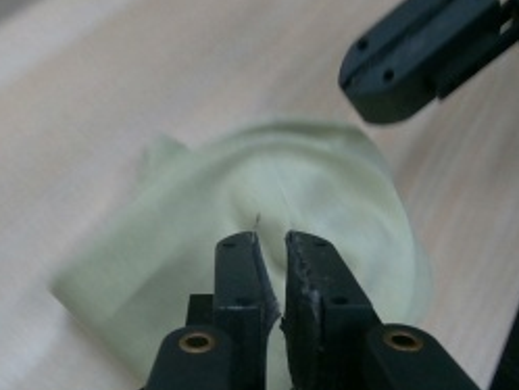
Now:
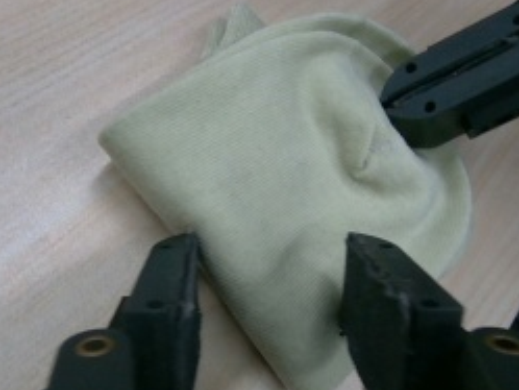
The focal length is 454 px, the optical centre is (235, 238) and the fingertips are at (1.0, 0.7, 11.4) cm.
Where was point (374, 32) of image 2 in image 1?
[287, 122]
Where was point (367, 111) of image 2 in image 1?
[282, 209]
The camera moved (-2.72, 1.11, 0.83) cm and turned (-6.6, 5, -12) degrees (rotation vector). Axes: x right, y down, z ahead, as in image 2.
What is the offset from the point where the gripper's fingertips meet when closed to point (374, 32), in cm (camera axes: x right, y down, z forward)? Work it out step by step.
In image 1: (287, 122)
Lens distortion: small
Without the rotation = (287, 122) rotated by (6.6, -5, 12) degrees = (278, 76)
Disparity in x = 278 - 374 = -96 px
Pixels from centre = 278 - 235 = 43 px
Depth = (focal length × move right - pixels from centre × move ahead) / disparity = (454 × (-2.72) - 43 × 0.83) / (-96) = (-1234.88 - 35.69) / (-96) = -1270.57 / (-96) = 13.2 cm
Right of the camera = (x - centre x) × depth / focal length = (374 - 235) × 13.2 / 454 = 4.0 cm
Down from the camera = (y - centre y) × depth / focal length = (32 - 238) × 13.2 / 454 = -6.0 cm
From the fingertips = (right, down, depth) - fingertips = (4.0, -6.0, 13.2) - (1.0, 0.7, 11.4) = (3.0, -6.7, 1.8) cm
Would closing now pinch that exact spot? no
